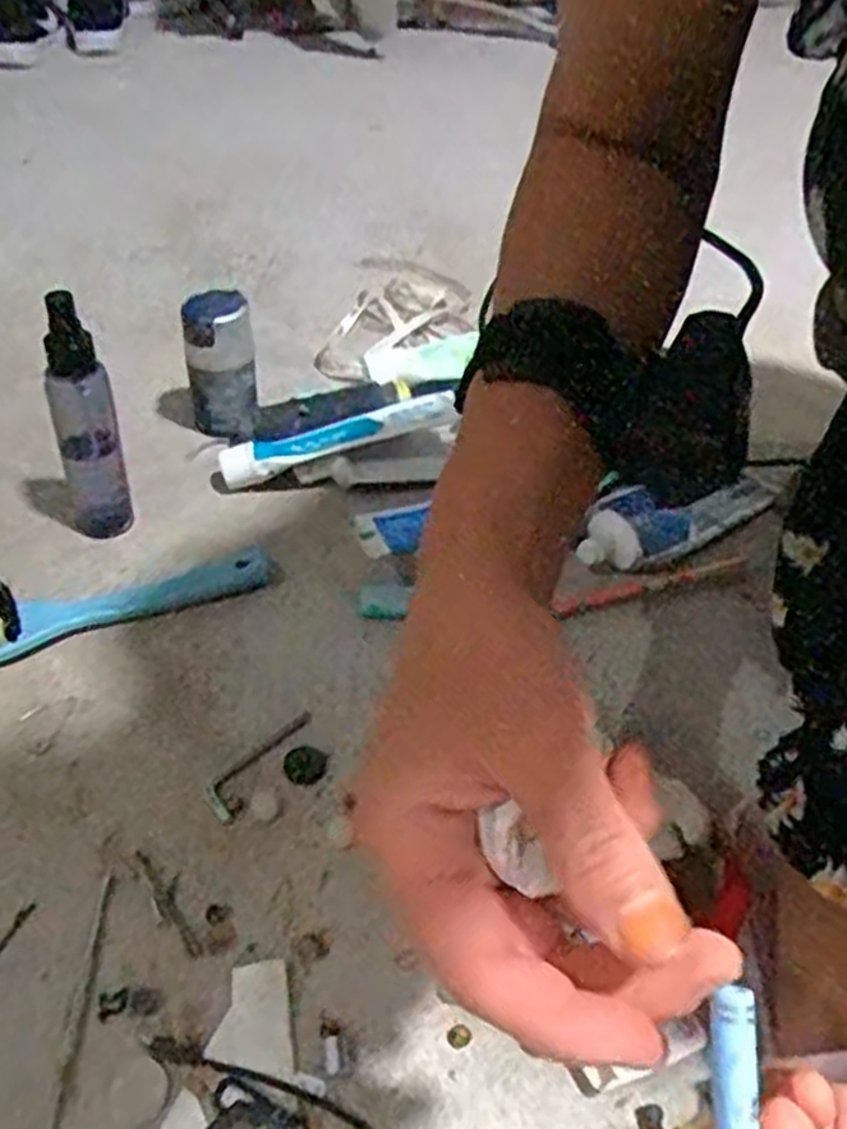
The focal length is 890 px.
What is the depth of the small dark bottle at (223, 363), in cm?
62.6
